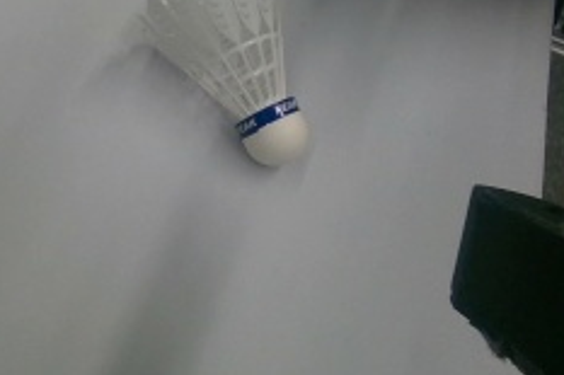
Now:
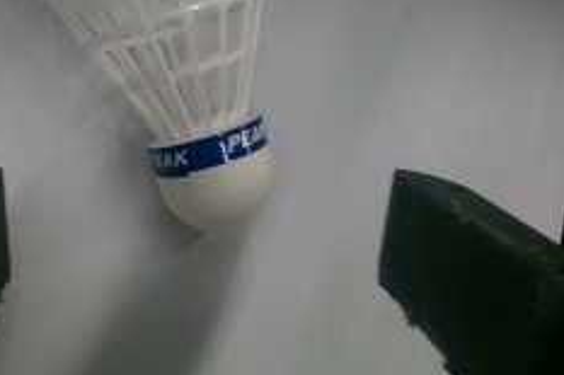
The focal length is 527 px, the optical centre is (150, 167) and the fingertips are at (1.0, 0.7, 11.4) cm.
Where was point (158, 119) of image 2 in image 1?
[237, 107]
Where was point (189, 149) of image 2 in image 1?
[256, 117]
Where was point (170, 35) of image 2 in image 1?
[235, 61]
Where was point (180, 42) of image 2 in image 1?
[240, 64]
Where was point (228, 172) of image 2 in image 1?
[279, 126]
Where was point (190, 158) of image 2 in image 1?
[257, 121]
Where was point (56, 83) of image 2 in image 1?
[180, 106]
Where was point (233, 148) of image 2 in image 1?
[279, 111]
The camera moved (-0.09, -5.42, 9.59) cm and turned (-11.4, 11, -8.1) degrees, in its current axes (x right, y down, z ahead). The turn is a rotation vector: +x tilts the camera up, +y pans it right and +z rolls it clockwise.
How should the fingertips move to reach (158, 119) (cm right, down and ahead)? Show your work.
Same point in image 1: (237, 107)
Lens distortion: small
Without the rotation = (237, 107) rotated by (11.4, -11, 8.1) degrees = (152, 5)
Disparity in y = 5 - 119 = -114 px
Pixels from centre = 5 - 167 = -162 px
Depth = (focal length * move down - pixels from centre * move ahead) / disparity = (527 * (-5.42) - (-162) * 9.59) / (-114) = (-2856.34 - (-1553.58)) / (-114) = -1302.76 / (-114) = 11.4 cm
Right of the camera = (x - centre x) * depth / focal length = (158 - 150) * 11.4 / 527 = 0.2 cm
Down from the camera = (y - centre y) * depth / focal length = (119 - 167) * 11.4 / 527 = -1.0 cm
From the fingertips = (right, down, depth) - fingertips = (0.2, -1.0, 11.4) - (1.0, 0.7, 11.4) = (-0.8, -1.7, 0.0) cm
Between the fingers? maybe
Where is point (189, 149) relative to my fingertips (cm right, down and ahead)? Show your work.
Same point in image 1: (256, 117)
Lens distortion: small
Without the rotation = (256, 117) rotated by (11.4, -11, 8.1) degrees = (169, 19)
Disparity in y = 19 - 149 = -130 px
Pixels from centre = 19 - 167 = -148 px
Depth = (focal length * move down - pixels from centre * move ahead) / disparity = (527 * (-5.42) - (-148) * 9.59) / (-130) = (-2856.34 - (-1419.32)) / (-130) = -1437.02 / (-130) = 11.1 cm
Right of the camera = (x - centre x) * depth / focal length = (189 - 150) * 11.1 / 527 = 0.8 cm
Down from the camera = (y - centre y) * depth / focal length = (149 - 167) * 11.1 / 527 = -0.4 cm
From the fingertips = (right, down, depth) - fingertips = (0.8, -0.4, 11.1) - (1.0, 0.7, 11.4) = (-0.2, -1.1, -0.3) cm
Between the fingers? maybe
